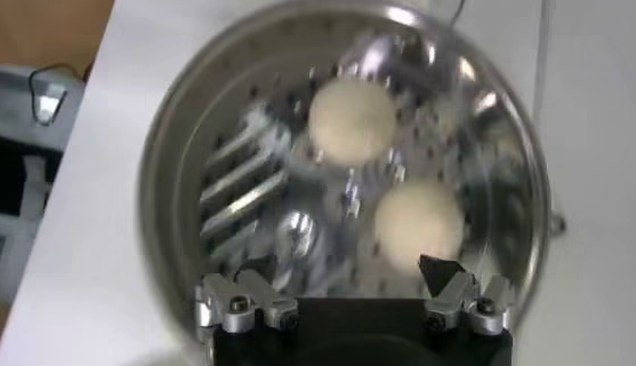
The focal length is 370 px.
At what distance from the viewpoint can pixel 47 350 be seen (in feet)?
1.389

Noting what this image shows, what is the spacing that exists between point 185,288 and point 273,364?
17.0 centimetres

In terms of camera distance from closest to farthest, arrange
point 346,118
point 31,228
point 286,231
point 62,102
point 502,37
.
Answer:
point 346,118 < point 286,231 < point 502,37 < point 31,228 < point 62,102

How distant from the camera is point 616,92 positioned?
0.554m

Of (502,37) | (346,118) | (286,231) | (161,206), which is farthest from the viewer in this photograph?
(502,37)

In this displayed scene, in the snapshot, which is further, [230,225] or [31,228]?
[31,228]

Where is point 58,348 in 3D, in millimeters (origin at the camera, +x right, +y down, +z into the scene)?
(-286, 182, 425)

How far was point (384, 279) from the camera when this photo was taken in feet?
1.066

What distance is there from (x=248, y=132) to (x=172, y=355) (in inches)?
11.12

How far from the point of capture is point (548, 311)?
47.6cm

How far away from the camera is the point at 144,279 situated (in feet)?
1.455

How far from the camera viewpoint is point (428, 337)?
14.3cm

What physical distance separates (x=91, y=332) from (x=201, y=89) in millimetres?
323

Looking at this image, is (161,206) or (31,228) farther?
(31,228)

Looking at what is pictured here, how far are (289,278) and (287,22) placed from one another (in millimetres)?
206

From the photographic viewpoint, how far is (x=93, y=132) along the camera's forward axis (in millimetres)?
462

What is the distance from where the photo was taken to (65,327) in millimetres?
428

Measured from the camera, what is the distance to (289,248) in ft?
1.054

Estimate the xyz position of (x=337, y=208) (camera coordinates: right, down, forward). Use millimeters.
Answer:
(17, 22, 330)

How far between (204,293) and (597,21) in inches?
27.91

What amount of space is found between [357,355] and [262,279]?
0.064m

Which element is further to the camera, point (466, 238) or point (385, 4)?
point (466, 238)

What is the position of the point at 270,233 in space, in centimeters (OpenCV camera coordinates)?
(-4.1, 4.3, 32.1)
